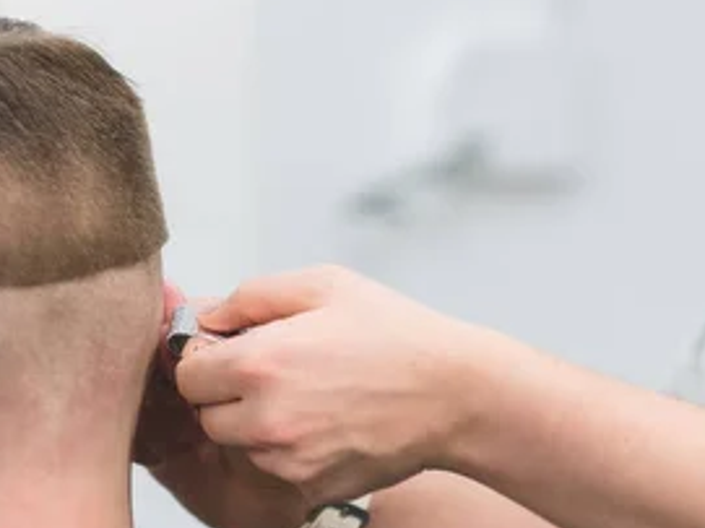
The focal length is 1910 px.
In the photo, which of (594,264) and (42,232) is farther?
(594,264)

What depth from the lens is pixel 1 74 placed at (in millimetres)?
1366

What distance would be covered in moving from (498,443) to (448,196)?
1.42 meters

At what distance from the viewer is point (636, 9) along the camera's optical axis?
2.49 m

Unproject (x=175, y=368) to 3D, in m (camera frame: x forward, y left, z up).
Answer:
(1.42, 0.13, -0.08)

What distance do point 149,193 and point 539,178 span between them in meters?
1.22

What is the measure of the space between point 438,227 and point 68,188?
4.49 ft

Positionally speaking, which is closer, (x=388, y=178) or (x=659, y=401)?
(x=659, y=401)

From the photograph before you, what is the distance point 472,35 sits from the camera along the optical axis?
263 centimetres

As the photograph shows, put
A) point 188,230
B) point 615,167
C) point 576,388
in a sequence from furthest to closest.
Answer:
point 188,230 → point 615,167 → point 576,388

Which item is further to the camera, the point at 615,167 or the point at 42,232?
the point at 615,167

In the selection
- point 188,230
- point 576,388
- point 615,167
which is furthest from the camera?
point 188,230

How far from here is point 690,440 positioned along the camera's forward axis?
1.23 metres

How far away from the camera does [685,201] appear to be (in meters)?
2.45

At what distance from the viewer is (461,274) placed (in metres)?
2.67

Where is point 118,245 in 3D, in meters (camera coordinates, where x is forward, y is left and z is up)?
(1.39, 0.17, 0.01)

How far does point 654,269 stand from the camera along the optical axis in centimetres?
248

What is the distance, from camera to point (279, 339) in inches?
50.7

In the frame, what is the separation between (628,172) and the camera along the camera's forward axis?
2493 millimetres

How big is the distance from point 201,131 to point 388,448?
5.82ft

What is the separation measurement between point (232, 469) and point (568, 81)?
1.12 meters

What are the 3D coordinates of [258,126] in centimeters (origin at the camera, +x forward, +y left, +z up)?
(291, 14, 21)

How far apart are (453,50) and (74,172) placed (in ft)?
4.39
